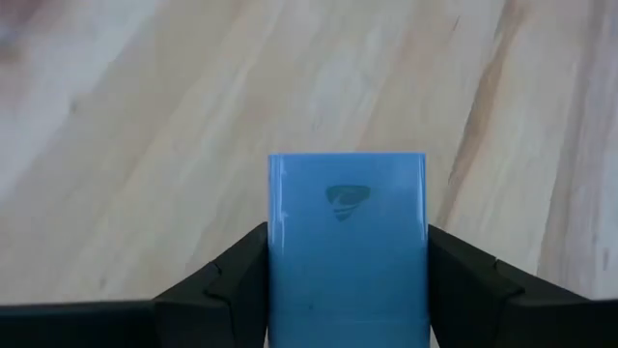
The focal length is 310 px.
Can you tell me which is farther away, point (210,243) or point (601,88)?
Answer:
point (601,88)
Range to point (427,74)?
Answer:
16.7 cm
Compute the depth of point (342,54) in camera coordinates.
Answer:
17.1 cm
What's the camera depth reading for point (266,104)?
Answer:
16.0 cm
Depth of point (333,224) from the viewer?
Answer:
8.5 cm
